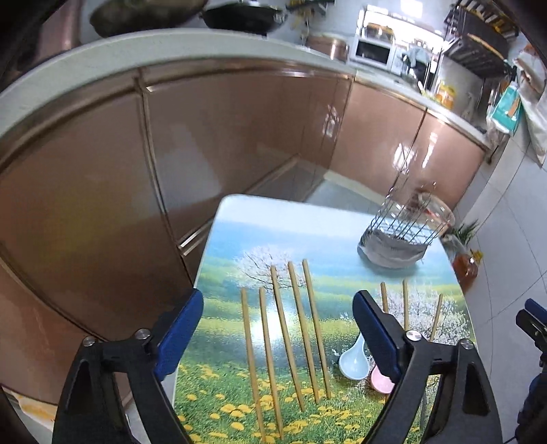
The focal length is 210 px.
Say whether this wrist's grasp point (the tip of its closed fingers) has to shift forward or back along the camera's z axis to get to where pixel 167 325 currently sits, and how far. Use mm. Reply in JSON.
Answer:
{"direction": "back", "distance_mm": 53}

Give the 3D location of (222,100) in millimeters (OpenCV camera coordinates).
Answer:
(-96, -231, 305)

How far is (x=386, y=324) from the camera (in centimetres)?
7.9

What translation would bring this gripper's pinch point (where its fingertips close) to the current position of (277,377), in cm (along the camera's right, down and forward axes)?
(0.0, 15.8, 10.3)

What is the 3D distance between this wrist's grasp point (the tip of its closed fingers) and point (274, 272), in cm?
22.0

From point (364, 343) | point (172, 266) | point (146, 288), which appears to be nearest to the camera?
point (364, 343)

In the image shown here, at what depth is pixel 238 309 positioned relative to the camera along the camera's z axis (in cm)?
29.5

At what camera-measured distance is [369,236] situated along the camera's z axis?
0.371 m

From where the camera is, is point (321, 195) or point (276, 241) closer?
point (276, 241)

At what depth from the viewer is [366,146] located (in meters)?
1.124

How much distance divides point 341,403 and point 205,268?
298mm

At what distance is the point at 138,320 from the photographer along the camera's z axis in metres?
0.358

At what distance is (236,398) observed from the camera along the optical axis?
0.674ft

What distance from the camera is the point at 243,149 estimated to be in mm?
440

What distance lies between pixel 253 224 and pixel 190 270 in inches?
7.86

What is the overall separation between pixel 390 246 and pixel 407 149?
994 mm

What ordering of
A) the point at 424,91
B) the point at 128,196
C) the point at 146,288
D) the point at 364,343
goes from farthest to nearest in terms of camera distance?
the point at 424,91 → the point at 146,288 → the point at 364,343 → the point at 128,196

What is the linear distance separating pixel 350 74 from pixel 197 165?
98.2cm

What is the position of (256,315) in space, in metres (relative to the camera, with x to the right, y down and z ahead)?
(-0.032, 0.121, 0.293)

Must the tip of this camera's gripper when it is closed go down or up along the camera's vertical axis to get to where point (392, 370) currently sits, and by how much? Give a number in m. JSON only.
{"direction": "down", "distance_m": 0.020}

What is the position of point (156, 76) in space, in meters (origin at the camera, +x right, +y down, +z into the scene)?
(-0.153, -0.197, 0.177)

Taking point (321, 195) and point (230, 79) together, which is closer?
point (230, 79)

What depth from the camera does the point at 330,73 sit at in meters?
0.615

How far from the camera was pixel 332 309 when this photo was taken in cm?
31.5

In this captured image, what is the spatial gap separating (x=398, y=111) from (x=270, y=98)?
2.961ft

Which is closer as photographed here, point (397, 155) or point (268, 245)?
point (268, 245)

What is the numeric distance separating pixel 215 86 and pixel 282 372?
17.35 inches
